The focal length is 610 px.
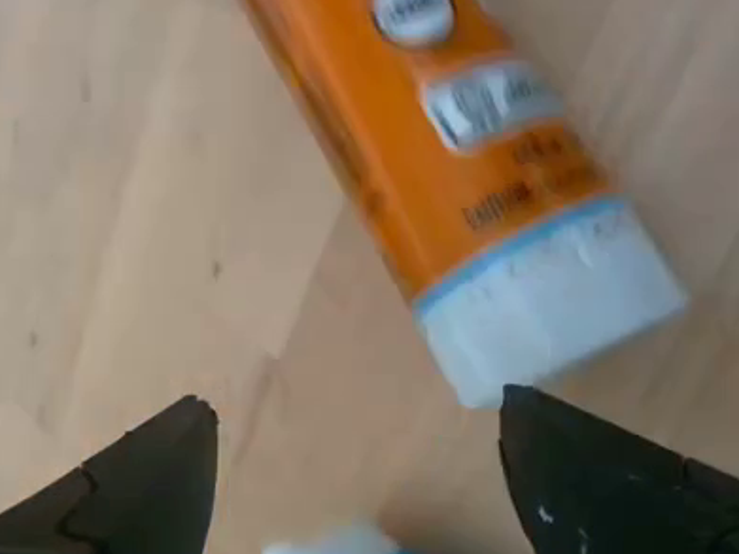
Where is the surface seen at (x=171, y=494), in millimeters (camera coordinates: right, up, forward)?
(-25, -28, 74)

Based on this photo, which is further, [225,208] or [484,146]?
[225,208]

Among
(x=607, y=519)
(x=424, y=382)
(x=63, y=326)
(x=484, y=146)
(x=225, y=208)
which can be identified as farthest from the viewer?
(x=63, y=326)

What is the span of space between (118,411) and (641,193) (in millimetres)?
207

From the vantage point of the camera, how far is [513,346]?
4.98 inches

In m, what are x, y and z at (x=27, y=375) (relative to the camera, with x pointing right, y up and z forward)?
(-0.164, -0.047, 0.273)

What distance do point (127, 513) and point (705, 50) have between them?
0.16 m

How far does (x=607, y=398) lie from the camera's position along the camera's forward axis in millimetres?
161

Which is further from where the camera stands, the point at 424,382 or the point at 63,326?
the point at 63,326

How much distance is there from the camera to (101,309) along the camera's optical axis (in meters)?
0.25

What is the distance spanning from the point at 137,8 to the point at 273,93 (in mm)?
80

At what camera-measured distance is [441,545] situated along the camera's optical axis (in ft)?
0.59

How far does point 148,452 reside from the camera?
2.94 inches

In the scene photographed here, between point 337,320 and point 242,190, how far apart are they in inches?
2.31

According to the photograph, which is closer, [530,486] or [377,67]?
[530,486]

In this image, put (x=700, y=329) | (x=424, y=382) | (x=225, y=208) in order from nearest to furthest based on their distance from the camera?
(x=700, y=329), (x=424, y=382), (x=225, y=208)

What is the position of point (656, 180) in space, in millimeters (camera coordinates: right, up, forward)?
(68, 23, 156)

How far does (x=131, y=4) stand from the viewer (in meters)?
0.24

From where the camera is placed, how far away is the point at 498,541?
6.82 inches

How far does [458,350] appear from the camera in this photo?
0.13 m

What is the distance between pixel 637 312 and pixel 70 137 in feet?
0.77

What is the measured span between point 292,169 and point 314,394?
7.5 cm

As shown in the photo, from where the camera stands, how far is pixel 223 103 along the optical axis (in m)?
0.22
